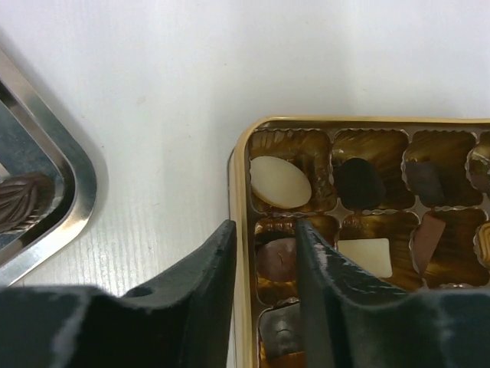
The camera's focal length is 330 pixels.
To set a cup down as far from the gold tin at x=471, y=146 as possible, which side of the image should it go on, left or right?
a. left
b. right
a
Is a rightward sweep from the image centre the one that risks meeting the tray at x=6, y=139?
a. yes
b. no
b
